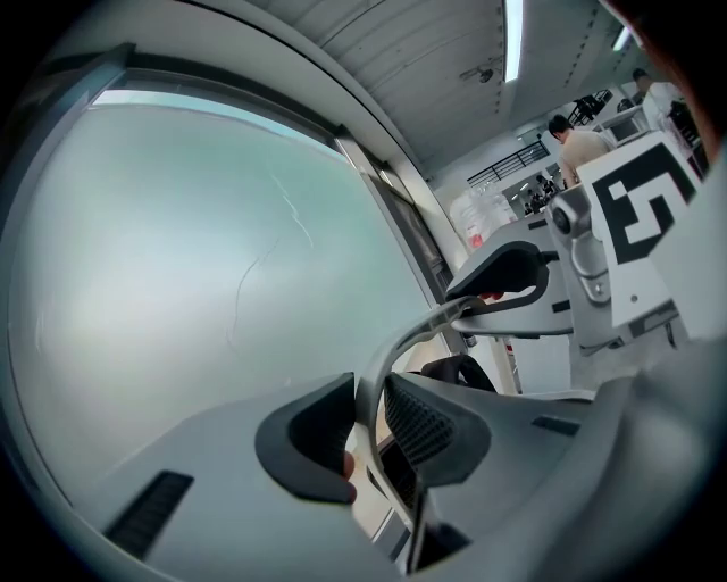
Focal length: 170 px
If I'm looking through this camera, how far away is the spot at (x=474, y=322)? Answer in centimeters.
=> The depth is 13.0cm.
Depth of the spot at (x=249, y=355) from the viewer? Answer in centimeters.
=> Looks like 28.8cm.
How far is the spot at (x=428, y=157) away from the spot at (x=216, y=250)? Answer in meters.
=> They're about 3.597m apart.
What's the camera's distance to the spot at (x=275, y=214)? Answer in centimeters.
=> About 46.6cm.
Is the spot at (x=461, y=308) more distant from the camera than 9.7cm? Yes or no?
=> yes
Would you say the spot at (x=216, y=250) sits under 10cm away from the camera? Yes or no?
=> no
